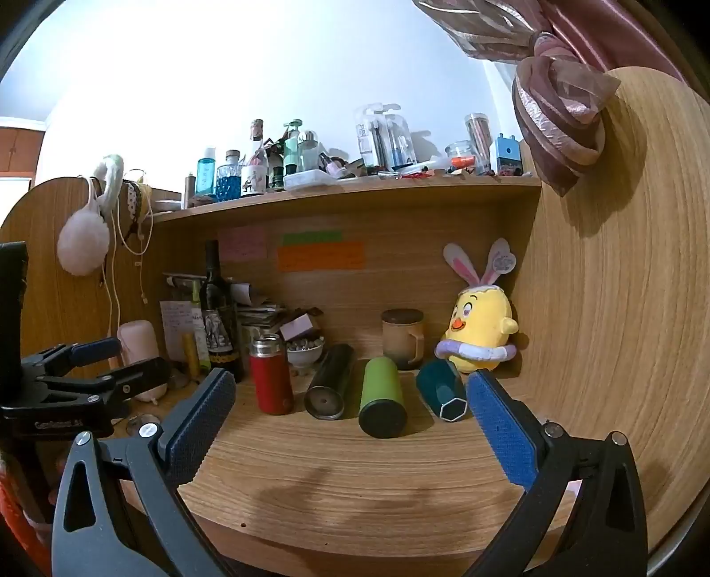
From the camera's view, which of left or right makes the statement 'the dark teal cup at 442,390 lies to the ___ of the black cup at 331,384' true? Answer: right
If x increases rightward in the image, is the image x of the dark teal cup at 442,390 minus the image x of the black cup at 331,384 negative or positive? Answer: positive
Does nudging the red cup at 271,379 on its right side, as the camera sees it, move it farther or closer, relative to the green cup at 382,395? Answer: farther
